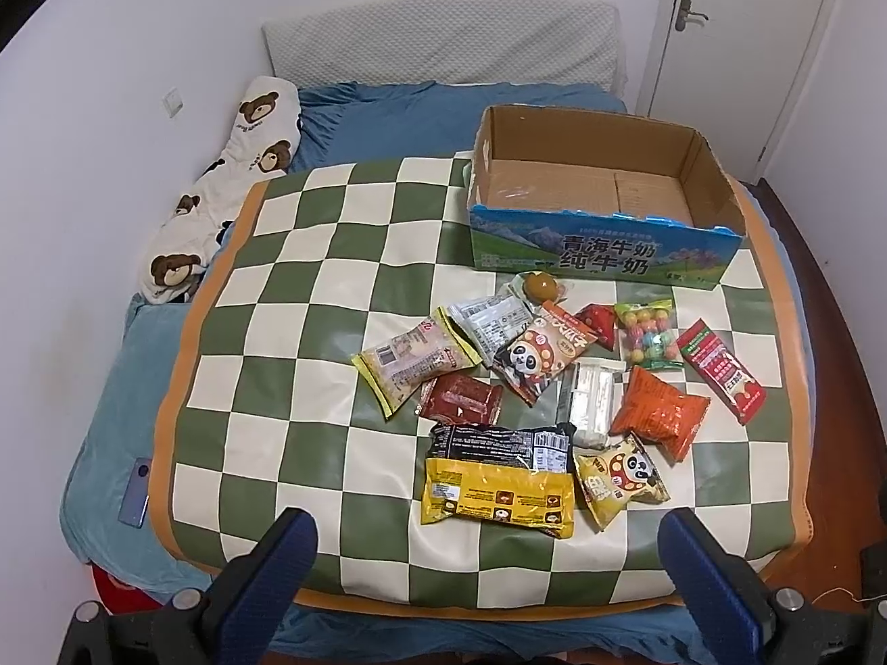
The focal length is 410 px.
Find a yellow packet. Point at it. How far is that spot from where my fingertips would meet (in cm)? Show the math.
Where the fingertips would meet: pixel (481, 502), depth ≈ 13.1 cm
Yellow packet: pixel (492, 493), depth ≈ 42.6 cm
Forward = object depth - fingertip depth = 42.6 - 13.1 = 29.5 cm
Right of the fingertips ≈ 1.1 cm
Down from the fingertips ≈ 6.8 cm
Straight-line distance = √(forward² + right² + down²) = √(29.5² + 1.1² + 6.8²) = 30.3 cm
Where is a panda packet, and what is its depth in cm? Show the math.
Pixel: (556, 337)
Edge pixels: (524, 333), (562, 370)
Apparent size = √((562 - 524)² + (370 - 333)²) = 53 px
Actual size ≈ 6.3 cm
Depth = focal length · actual size / apparent size = 410 · 6.3 / 53 = 48.7 cm
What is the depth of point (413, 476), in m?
0.455
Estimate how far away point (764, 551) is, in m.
0.411
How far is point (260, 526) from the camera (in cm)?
41.1
